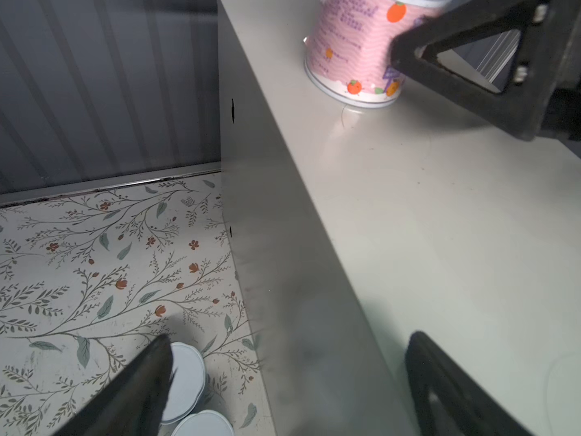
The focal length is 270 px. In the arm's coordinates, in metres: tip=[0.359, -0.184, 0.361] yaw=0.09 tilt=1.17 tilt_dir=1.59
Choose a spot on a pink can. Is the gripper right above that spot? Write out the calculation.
Pink can: pixel (367, 31)
Where the gripper would land: (244, 416)
Error right in the picture ≈ 0.040 m
Error up in the picture ≈ 0.142 m
Picture right, in the arm's axes = (cos(yaw), sin(yaw)) = (cos(0.09), sin(0.09)) = (0.996, 0.090)
Picture up, in the arm's axes = (-sin(yaw), cos(yaw)) = (-0.090, 0.996)
Move = error right × picture right + error up × picture up = 0.040 × (0.996, 0.090) + 0.142 × (-0.090, 0.996) = (0.027, 0.145) m
New position = tip + move = (0.359, -0.184) + (0.027, 0.145) = (0.386, -0.039) m
Length of the move = √(0.027² + 0.145²) = 0.147 m
Lined up (within 0.02 m)? 0.147 ≥ 0.02, so no
